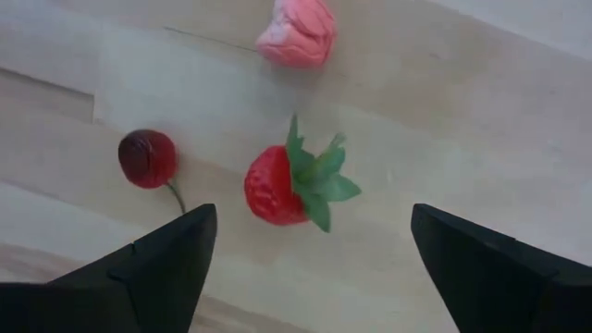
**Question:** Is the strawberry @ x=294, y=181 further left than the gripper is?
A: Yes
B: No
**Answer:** A

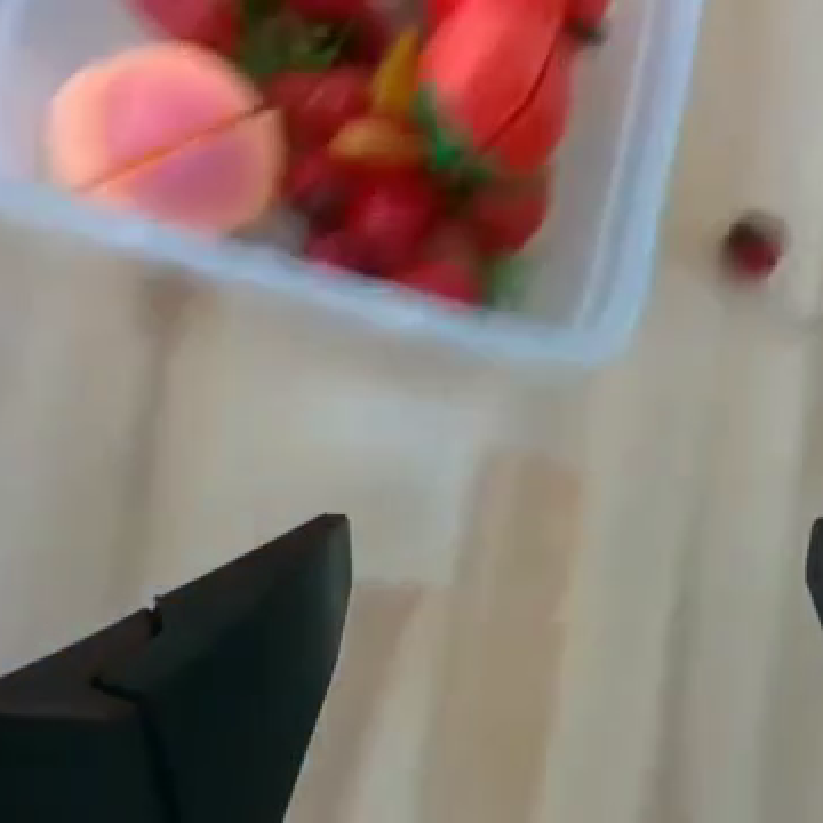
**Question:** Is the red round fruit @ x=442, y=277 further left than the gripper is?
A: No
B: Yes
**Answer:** B

